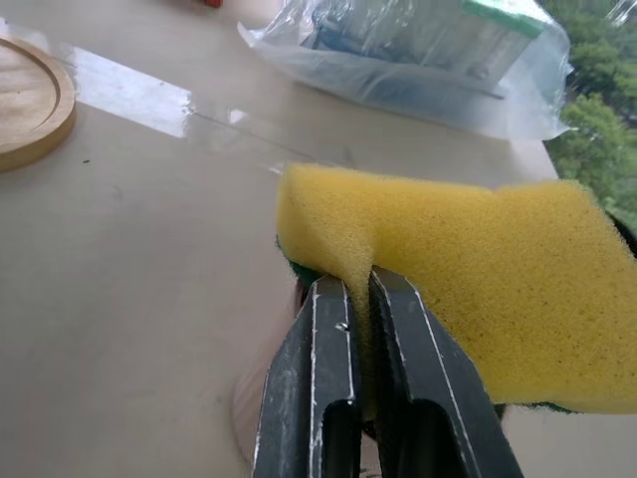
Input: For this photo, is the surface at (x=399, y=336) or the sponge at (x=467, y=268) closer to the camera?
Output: surface at (x=399, y=336)
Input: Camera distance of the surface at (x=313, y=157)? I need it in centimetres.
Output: 31.1
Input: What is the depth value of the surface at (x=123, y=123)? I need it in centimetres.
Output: 25.7
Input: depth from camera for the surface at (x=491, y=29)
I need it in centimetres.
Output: 37.8
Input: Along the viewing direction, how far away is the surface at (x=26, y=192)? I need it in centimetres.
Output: 20.0
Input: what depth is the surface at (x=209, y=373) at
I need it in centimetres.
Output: 17.9
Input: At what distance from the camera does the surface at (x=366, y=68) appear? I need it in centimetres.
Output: 35.4
